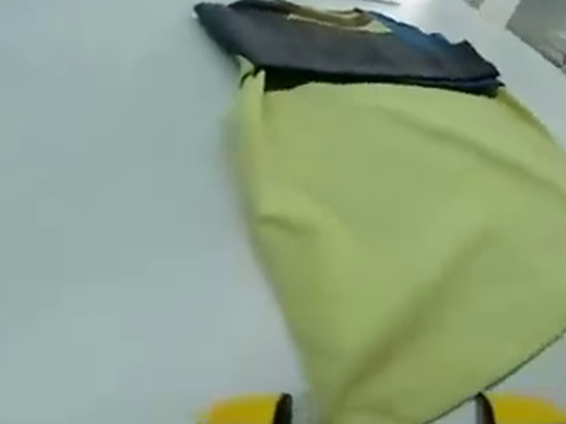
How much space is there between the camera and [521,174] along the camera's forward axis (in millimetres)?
262

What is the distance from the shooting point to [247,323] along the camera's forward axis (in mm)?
149

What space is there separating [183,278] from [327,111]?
159 millimetres

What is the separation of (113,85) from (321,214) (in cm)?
19.4

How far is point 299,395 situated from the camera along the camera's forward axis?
130 millimetres

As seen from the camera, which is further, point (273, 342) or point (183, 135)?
point (183, 135)

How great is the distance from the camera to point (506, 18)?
346.8cm

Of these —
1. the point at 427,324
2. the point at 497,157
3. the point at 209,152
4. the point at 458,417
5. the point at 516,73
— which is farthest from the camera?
the point at 516,73

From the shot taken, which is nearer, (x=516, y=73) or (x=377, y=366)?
(x=377, y=366)

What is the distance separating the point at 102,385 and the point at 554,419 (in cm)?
15.6

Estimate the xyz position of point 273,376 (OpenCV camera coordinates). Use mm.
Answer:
(-6, 64, 135)

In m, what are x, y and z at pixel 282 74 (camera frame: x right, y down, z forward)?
(-0.005, -0.109, 0.277)

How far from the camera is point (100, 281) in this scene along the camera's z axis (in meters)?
0.150

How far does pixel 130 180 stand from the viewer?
191 millimetres

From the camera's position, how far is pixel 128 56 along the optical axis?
0.910 feet

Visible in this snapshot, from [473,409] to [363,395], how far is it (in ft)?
0.179

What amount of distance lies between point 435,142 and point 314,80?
109 mm

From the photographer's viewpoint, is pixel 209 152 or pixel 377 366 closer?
pixel 377 366

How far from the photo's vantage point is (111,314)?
141mm

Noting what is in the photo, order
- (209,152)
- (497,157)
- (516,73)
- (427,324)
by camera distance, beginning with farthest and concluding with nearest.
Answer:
(516,73) → (497,157) → (209,152) → (427,324)

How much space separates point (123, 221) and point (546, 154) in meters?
0.377

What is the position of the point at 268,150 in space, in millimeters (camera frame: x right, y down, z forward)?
(-10, -37, 218)

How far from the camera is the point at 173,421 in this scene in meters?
0.117
